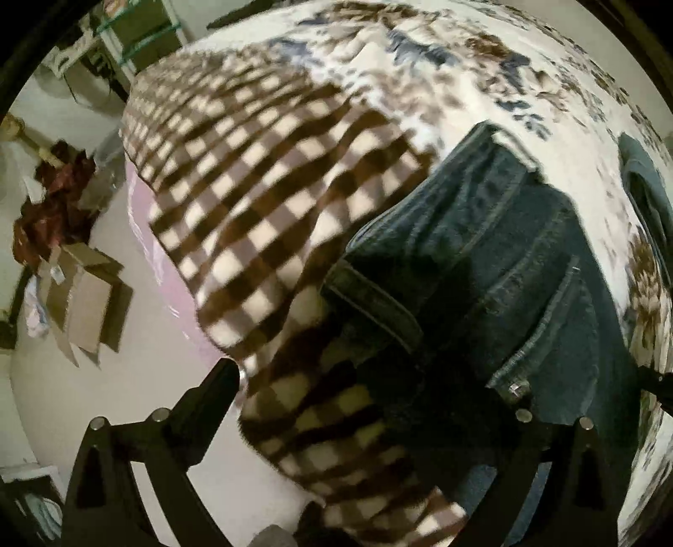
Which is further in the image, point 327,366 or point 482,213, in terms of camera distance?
point 327,366

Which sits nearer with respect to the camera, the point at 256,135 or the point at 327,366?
the point at 327,366

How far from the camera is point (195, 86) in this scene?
0.641 ft

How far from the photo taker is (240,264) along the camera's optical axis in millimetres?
143

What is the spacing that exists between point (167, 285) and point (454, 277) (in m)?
0.223

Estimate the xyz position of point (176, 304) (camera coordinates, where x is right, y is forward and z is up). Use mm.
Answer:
(-141, 193, -18)

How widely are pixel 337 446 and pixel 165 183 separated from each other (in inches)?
8.94

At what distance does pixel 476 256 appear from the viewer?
100 mm

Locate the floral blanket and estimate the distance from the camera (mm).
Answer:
(463,84), 175 mm

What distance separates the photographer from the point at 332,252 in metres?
0.129

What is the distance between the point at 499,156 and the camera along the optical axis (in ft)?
0.345

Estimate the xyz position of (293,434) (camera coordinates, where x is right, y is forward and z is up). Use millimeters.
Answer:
(-23, 124, -84)

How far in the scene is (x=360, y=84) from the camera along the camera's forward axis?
0.165 meters

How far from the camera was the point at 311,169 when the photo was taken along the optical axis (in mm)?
153

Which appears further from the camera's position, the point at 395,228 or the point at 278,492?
the point at 278,492

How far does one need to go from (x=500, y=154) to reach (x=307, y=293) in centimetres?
13.3

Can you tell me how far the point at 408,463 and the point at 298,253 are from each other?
14.2 cm

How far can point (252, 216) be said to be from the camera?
0.489ft
